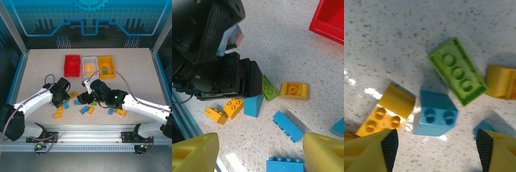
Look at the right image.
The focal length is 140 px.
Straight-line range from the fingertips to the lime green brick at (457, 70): 0.068 m.
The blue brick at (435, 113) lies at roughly 0.113 m from the camera.
